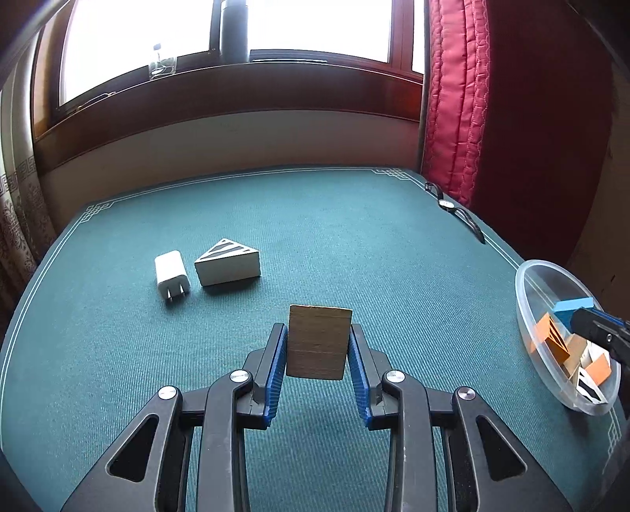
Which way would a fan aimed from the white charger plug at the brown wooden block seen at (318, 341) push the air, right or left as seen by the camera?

Right

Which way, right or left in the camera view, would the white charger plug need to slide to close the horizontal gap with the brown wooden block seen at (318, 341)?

Right

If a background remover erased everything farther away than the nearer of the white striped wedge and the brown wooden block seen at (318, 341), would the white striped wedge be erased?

Yes

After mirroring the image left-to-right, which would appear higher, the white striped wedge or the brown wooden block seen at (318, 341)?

The white striped wedge

